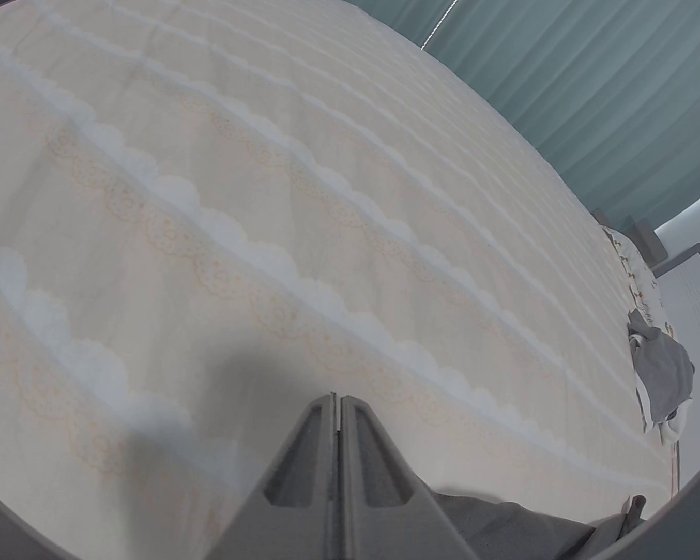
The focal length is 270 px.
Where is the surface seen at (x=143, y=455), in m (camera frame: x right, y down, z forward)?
(-0.067, 0.059, 0.065)

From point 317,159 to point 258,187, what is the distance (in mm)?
53

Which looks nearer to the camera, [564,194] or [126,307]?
[126,307]

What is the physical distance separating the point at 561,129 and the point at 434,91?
45.50 inches

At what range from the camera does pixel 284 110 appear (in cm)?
17.8

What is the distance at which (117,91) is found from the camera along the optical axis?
4.37 inches

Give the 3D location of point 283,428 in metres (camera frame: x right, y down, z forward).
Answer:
(-0.024, 0.056, 0.092)

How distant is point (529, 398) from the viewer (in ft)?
0.558

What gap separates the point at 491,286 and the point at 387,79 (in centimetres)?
34.3

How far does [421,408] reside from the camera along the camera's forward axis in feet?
0.406

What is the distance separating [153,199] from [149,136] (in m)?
0.048

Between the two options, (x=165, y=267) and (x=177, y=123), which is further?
(x=177, y=123)

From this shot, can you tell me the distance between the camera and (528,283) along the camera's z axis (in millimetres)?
246

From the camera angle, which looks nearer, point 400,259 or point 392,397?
point 392,397

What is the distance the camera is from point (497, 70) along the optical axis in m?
0.979

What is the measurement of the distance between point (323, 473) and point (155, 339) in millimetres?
73

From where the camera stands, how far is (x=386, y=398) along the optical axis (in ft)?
0.386

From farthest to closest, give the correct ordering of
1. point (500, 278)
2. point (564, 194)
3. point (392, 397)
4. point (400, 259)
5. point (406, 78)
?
point (564, 194) → point (406, 78) → point (500, 278) → point (400, 259) → point (392, 397)

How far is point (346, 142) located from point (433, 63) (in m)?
0.837

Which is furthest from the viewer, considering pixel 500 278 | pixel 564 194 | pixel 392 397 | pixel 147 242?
pixel 564 194

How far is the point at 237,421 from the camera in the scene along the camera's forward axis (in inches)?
3.37

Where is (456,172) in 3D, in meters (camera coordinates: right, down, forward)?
(0.120, -0.119, 0.277)

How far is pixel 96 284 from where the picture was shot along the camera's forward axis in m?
0.077
